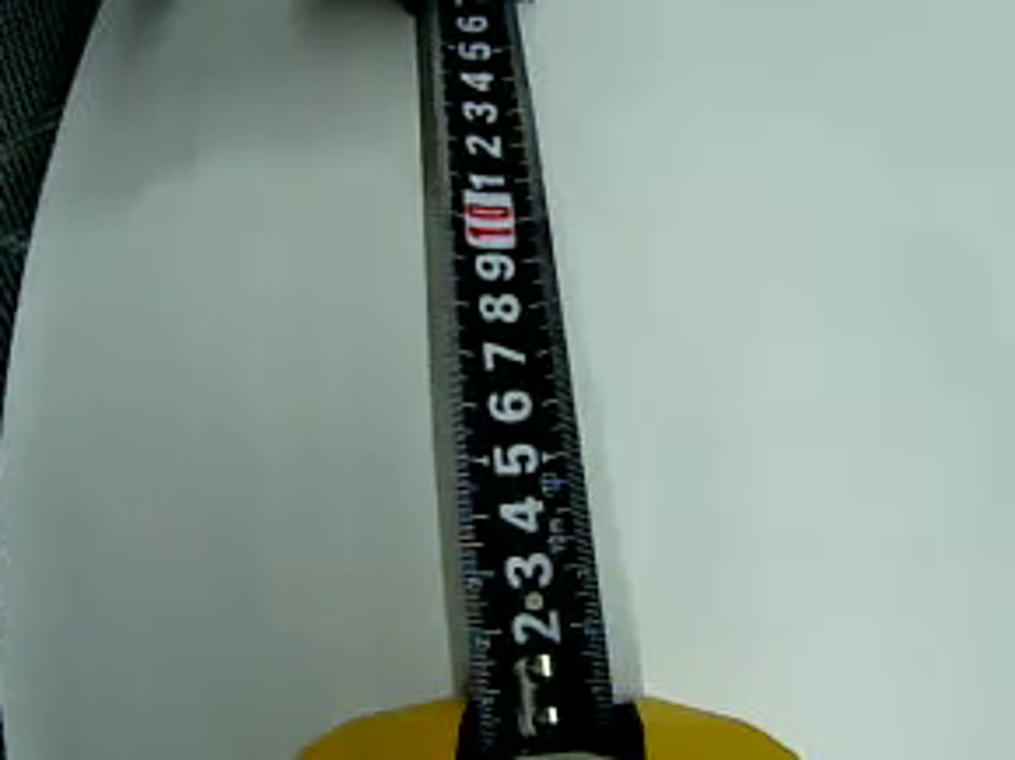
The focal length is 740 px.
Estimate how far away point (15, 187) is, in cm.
18.6
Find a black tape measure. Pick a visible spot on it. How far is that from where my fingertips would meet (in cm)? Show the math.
Where the fingertips would meet: at (570, 671), depth ≈ 12.5 cm
Black tape measure: at (537, 677), depth ≈ 10.7 cm
Forward = object depth − fingertip depth = 10.7 − 12.5 = -1.8 cm
Right of the fingertips ≈ -0.6 cm
Down from the fingertips ≈ -0.8 cm
Distance = √(forward² + right² + down²) = √((-1.8)² + (-0.6)² + (-0.8)²) = 2.1 cm
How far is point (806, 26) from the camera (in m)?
0.18
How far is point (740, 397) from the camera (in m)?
0.15
